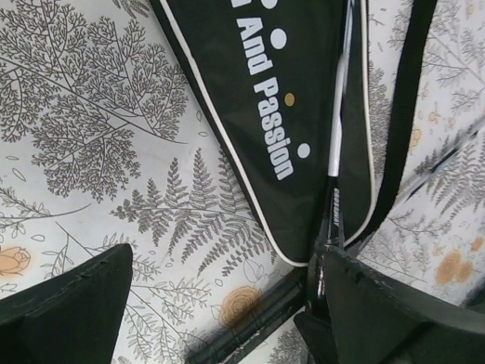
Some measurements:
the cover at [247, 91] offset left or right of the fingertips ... Right: 1.2 cm
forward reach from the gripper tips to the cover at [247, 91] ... 11.9 cm
